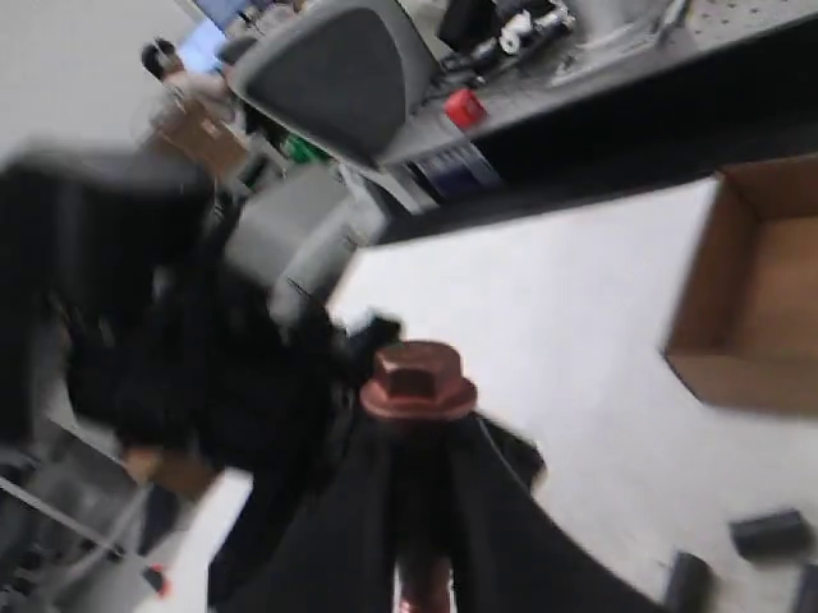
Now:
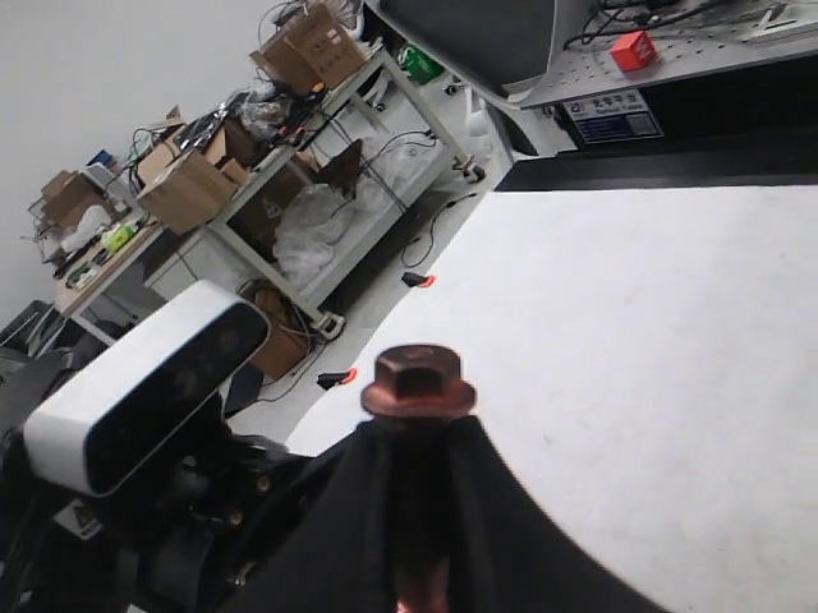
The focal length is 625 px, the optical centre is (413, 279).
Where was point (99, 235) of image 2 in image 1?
out of view
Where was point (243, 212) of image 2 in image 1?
hidden
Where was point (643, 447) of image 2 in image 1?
hidden
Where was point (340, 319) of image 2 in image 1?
hidden
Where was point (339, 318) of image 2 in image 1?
hidden
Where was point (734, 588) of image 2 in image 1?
hidden
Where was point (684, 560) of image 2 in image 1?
hidden
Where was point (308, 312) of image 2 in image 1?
hidden
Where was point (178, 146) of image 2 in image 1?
out of view
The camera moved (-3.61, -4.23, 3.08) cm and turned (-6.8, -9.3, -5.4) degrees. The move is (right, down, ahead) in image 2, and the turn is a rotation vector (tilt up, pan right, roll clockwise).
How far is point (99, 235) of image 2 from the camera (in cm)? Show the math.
Same point in image 1: out of view, so can't triangulate
Depth ~ 348.7 cm
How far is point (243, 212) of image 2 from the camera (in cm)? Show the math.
Same point in image 1: hidden, so can't triangulate
Depth ~ 285.0 cm
